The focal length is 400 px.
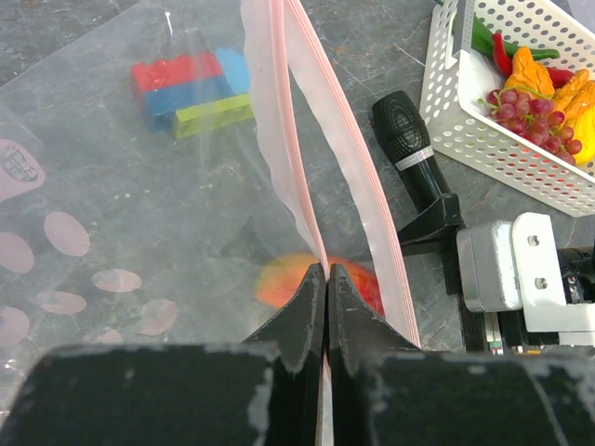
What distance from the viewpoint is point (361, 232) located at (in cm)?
37.4

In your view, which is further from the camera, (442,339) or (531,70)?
(531,70)

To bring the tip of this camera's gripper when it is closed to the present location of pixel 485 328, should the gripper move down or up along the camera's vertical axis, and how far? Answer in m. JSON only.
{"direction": "down", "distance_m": 0.044}

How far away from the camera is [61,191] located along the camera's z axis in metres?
0.29

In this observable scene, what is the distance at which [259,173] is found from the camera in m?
0.35

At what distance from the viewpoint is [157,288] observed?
30.1 centimetres

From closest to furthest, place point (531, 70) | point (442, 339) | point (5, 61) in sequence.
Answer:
point (5, 61)
point (442, 339)
point (531, 70)

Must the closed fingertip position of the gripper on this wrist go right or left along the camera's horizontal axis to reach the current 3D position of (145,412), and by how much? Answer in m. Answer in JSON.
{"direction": "left", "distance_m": 0.023}

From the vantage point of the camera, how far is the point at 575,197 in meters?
0.44

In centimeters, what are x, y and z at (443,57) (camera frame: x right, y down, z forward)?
(15.3, -17.3, 40.6)

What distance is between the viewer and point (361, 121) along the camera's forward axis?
1.319 ft

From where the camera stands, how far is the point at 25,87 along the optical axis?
30.0 cm

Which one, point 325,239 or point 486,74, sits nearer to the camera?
point 325,239

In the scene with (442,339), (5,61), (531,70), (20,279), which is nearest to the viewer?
(20,279)

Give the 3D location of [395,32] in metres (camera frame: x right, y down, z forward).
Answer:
(0.112, -0.218, 0.449)

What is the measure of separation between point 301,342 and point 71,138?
0.29 m

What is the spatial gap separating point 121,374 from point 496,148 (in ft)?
1.37

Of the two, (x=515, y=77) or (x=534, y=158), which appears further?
(x=515, y=77)

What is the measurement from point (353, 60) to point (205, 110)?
0.606 ft

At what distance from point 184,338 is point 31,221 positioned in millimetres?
129

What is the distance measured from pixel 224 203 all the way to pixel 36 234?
5.01 inches

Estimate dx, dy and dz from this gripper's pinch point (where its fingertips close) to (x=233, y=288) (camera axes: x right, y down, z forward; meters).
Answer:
(-0.061, 0.032, 0.171)

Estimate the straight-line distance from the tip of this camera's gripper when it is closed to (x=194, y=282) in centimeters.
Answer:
18.6

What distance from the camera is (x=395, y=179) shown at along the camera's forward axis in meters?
0.40

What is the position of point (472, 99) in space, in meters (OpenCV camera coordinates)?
(0.211, -0.148, 0.466)

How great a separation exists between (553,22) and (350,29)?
25.3 centimetres

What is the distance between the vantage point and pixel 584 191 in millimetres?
423
